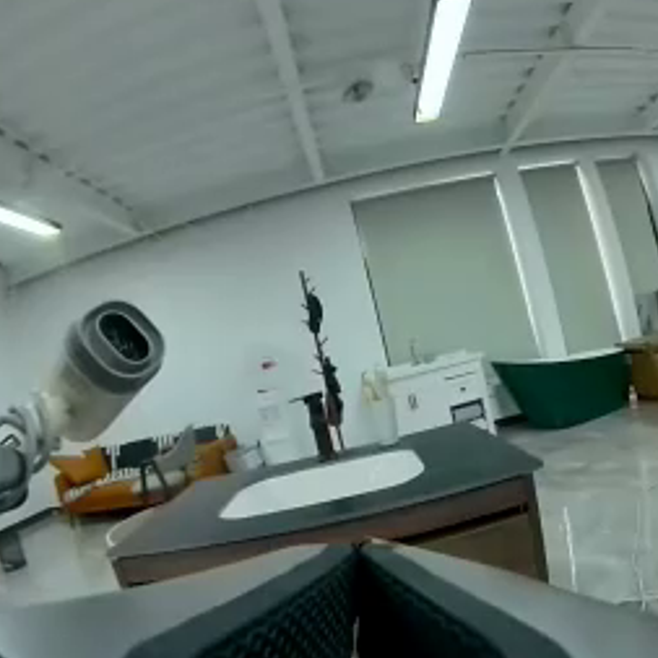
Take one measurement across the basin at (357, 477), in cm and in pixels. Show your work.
True size: about 45.1 cm
Opposite edges: (225, 505), (421, 462)
Size in pixels = sqrt((421 - 225)^2 + (505 - 462)^2) = 201 px
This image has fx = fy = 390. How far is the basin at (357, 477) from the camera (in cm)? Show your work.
Distance from the camera = focal length * true size / size in pixels = 390 * 45.1 / 201 = 87.5 cm
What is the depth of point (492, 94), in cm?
299.6
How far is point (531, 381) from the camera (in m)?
3.161
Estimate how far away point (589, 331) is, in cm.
386.4
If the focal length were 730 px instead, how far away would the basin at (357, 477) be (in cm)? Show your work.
Distance from the camera = focal length * true size / size in pixels = 730 * 45.1 / 201 = 163.8 cm
